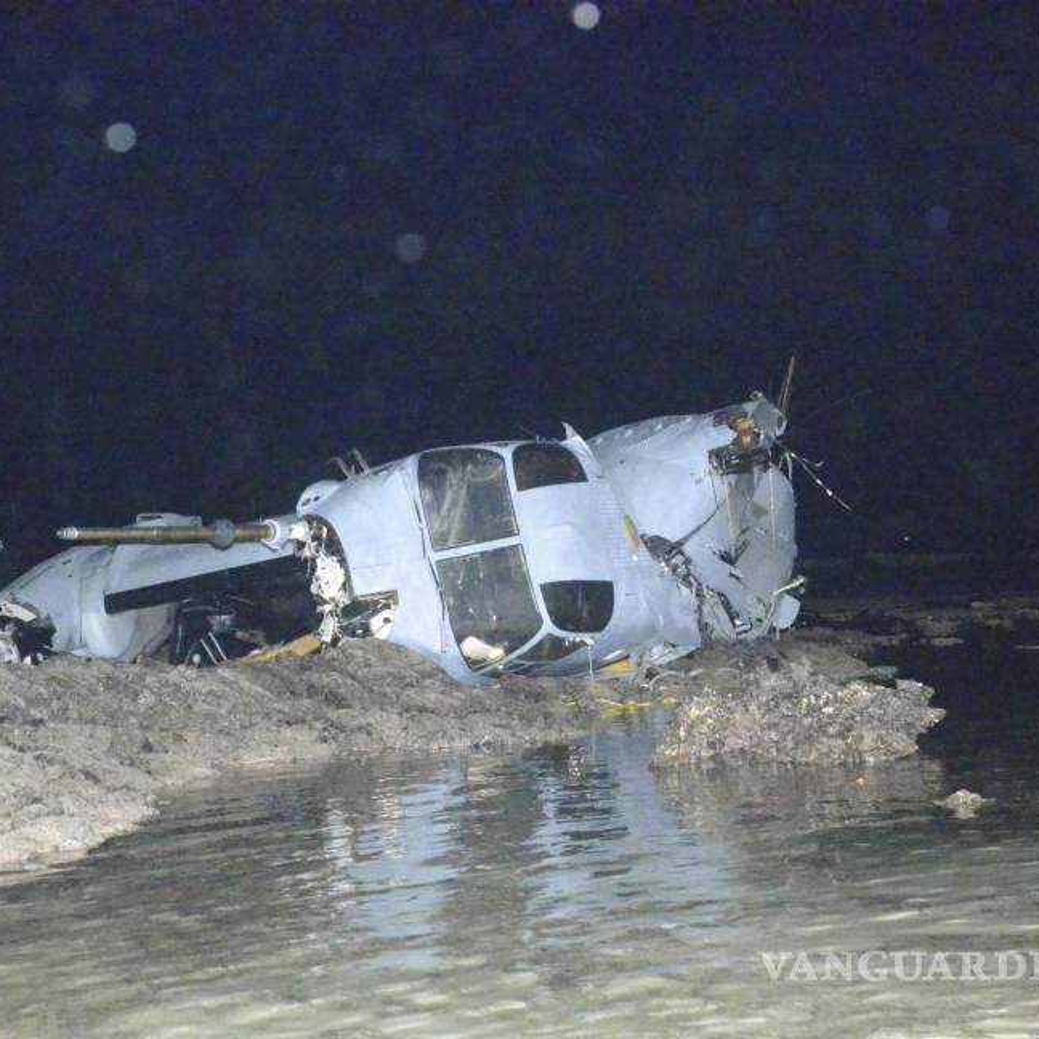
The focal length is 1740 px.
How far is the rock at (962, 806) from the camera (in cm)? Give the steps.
Opposite edges: (935, 801), (989, 801)
True size ≈ 26.5 cm
Size in the image = 989 − 935 = 54 px
Distance = focal length × true size ÷ size in the image = 1740 × 26.5 ÷ 54 = 853.9 cm
